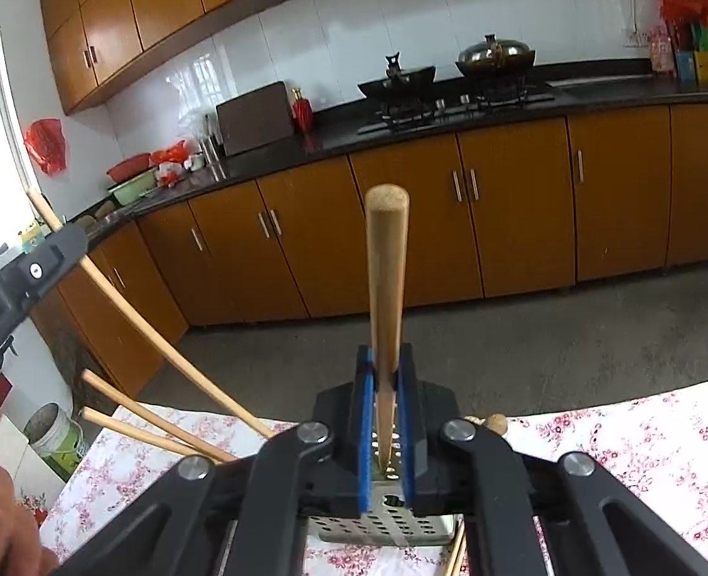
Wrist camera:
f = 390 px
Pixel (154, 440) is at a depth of 8 inches.
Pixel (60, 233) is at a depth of 6 inches.
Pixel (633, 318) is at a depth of 46 inches.
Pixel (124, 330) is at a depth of 63 inches.
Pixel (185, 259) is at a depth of 69 inches.
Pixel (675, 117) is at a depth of 35 inches.
